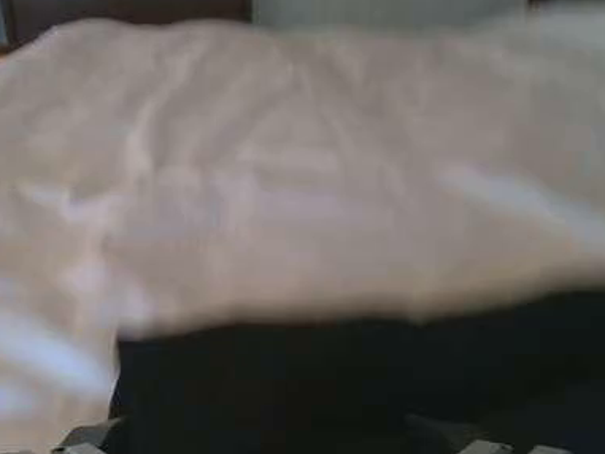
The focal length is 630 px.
Which is closer to where the photo was taken from, the spot at pixel (329, 64) or the spot at pixel (539, 200)? -> the spot at pixel (539, 200)
Which has more distance from the camera: the spot at pixel (53, 340) or the spot at pixel (531, 203)? -> the spot at pixel (531, 203)
Depth reading at the spot at pixel (342, 208)? Round it. Don't use digits. -> forty-five centimetres
